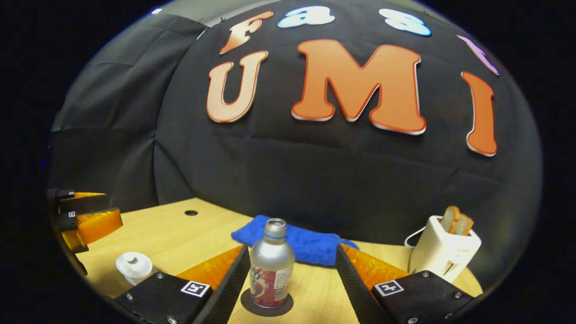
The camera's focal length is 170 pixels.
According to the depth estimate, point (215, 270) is 8.5 cm from the camera.
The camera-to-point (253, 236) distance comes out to 39.7 cm.
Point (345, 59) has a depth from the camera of 36.0 cm.
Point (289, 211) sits 51.6 cm from the camera.
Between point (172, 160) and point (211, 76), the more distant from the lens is point (172, 160).
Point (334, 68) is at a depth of 37.8 cm.
